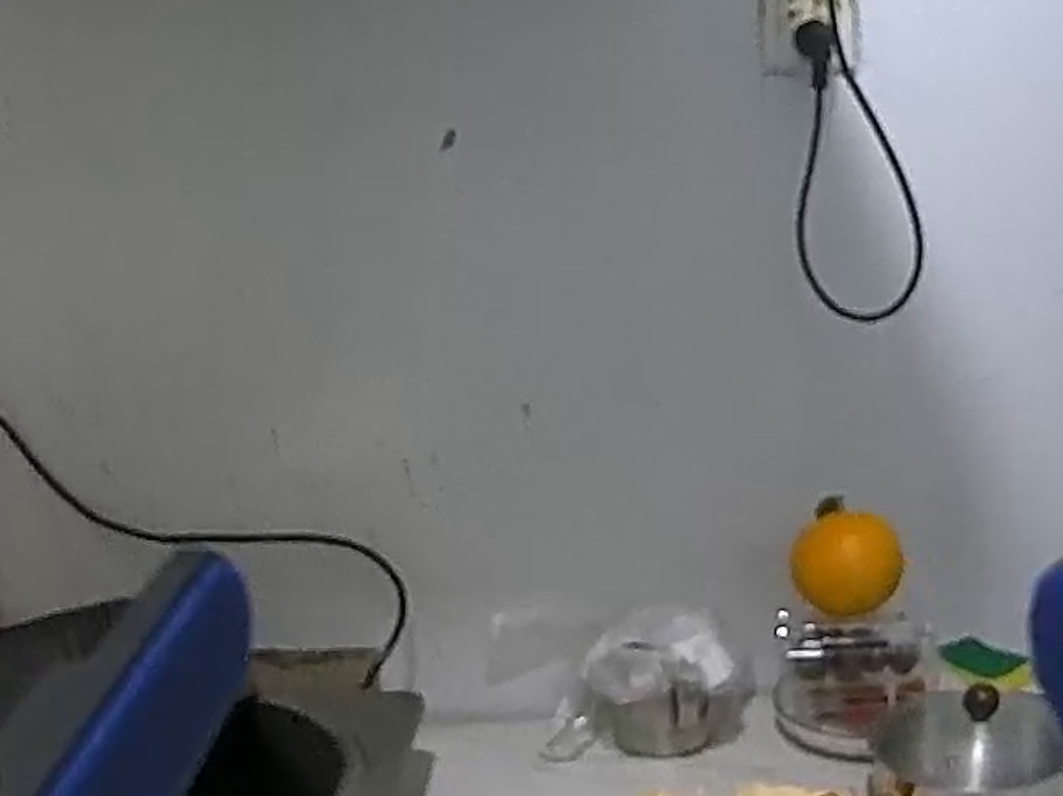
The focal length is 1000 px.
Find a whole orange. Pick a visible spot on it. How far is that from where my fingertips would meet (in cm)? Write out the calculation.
Where the fingertips would meet: at (629, 548), depth: about 13.1 cm
Whole orange: at (850, 564), depth: about 75.8 cm
Ahead = object depth - fingertip depth = 75.8 - 13.1 = 62.7 cm
Right of the fingertips: about 17.5 cm
Down from the fingertips: about 18.4 cm
Distance = sqrt(ahead^2 + right^2 + down^2) = sqrt(62.7^2 + 17.5^2 + 18.4^2) = 67.6 cm
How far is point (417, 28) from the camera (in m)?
0.847
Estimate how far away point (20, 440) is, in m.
0.794
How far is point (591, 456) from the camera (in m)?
0.878
